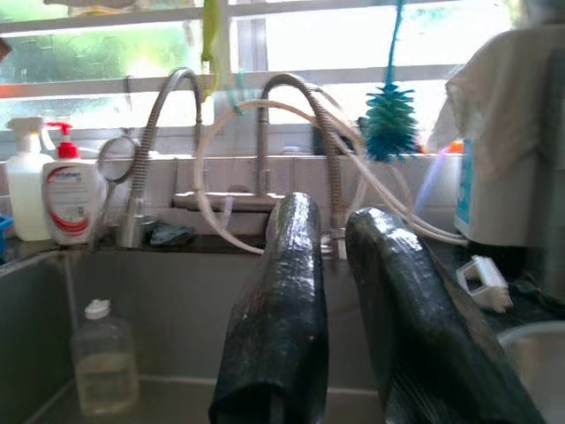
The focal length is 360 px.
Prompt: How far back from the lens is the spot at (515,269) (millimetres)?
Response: It's roughly 374 millimetres from the lens.

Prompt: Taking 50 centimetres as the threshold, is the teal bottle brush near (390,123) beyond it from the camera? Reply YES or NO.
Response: NO

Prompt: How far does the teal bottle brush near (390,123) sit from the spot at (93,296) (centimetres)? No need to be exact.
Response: About 51 centimetres, straight-line.

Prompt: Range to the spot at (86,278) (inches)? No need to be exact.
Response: The spot at (86,278) sits about 22 inches away.

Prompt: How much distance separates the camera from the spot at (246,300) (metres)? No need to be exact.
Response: 0.06 metres or so.

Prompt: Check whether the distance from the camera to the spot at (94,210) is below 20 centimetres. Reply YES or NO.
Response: NO

